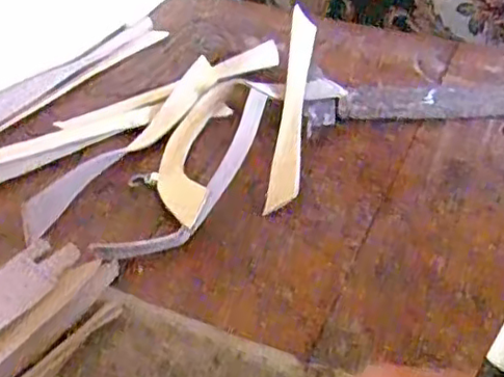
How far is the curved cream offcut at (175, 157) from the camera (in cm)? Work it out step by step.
Endpoints: (227, 83), (180, 225)
Actual size ≈ 9.9 cm
Size in pixels = √((227 − 180)² + (225 − 83)²) = 150 px
Focal length ≈ 670 px
Depth = focal length × actual size ÷ size in pixels = 670 × 9.9 ÷ 150 = 44.2 cm
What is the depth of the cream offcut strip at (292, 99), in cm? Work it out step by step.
Endpoints: (299, 5), (269, 215)
Actual size ≈ 14.9 cm
Size in pixels = √((299 − 269)² + (215 − 5)²) = 212 px
Depth = focal length × actual size ÷ size in pixels = 670 × 14.9 ÷ 212 = 47.1 cm
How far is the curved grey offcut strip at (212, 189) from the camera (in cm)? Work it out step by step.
Endpoints: (104, 259), (268, 98)
Actual size ≈ 14.4 cm
Size in pixels = √((268 − 104)² + (259 − 98)²) = 230 px
Depth = focal length × actual size ÷ size in pixels = 670 × 14.4 ÷ 230 = 41.9 cm
